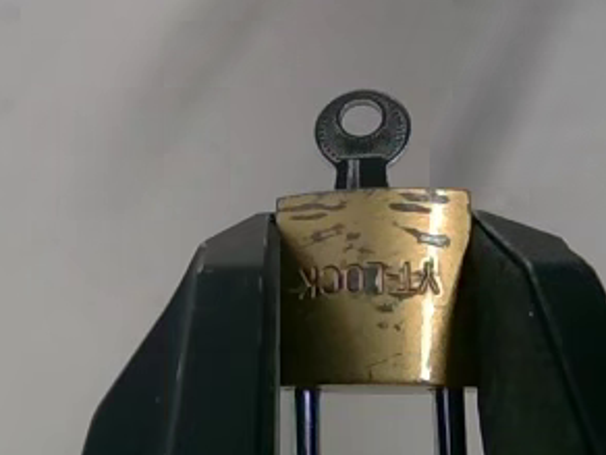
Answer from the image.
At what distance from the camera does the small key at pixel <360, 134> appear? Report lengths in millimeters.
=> It's about 112 millimeters away.
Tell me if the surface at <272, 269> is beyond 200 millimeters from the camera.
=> no
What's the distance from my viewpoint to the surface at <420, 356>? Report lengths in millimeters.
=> Close to 89 millimeters.
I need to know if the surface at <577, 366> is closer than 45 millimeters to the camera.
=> no
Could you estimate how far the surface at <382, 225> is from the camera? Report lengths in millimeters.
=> 91 millimeters, roughly.
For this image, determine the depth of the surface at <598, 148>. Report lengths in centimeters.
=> Estimated at 23 centimeters.
